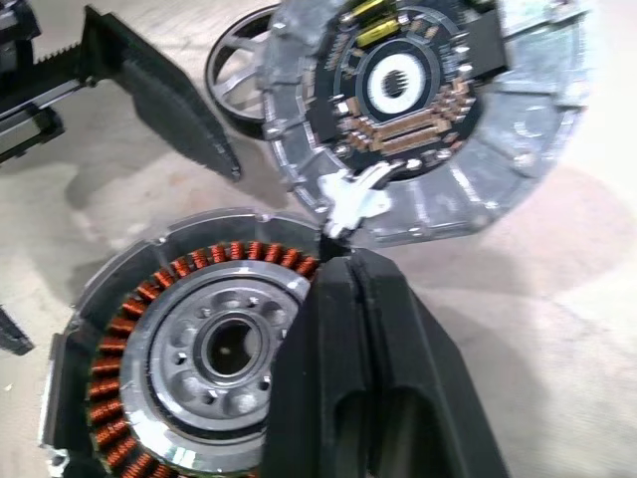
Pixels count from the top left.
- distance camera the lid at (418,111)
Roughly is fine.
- Around 0.11 m
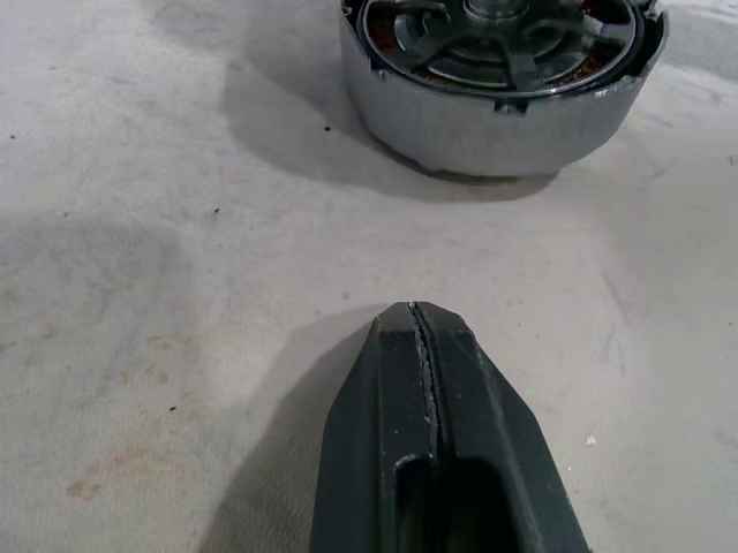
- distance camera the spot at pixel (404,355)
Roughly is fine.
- Around 0.08 m
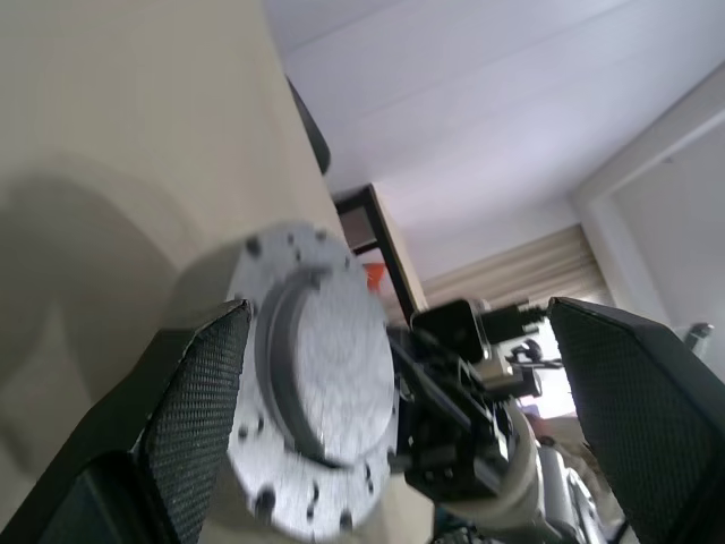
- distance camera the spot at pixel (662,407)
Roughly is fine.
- Around 0.07 m
